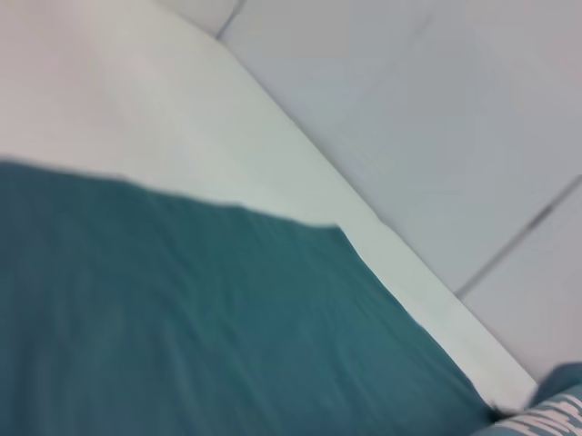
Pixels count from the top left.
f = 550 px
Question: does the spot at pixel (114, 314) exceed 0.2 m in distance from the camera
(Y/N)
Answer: Y

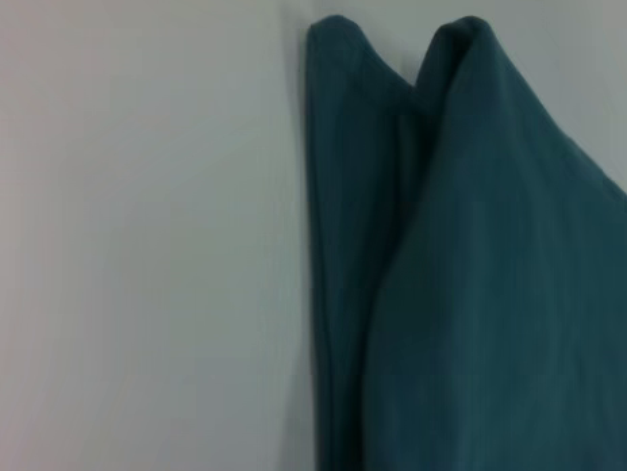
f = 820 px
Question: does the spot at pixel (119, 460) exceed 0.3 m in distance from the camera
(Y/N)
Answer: N

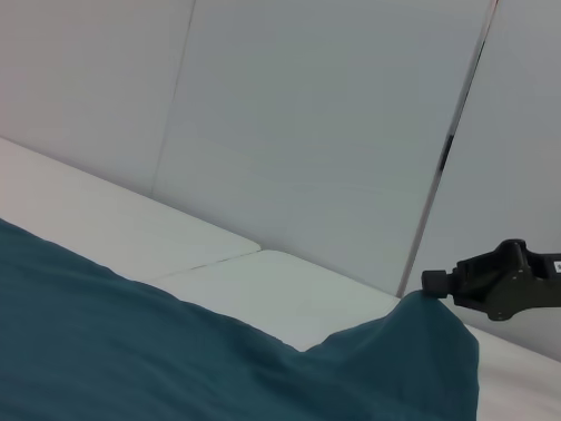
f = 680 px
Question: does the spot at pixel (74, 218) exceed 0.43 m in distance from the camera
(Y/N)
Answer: Y

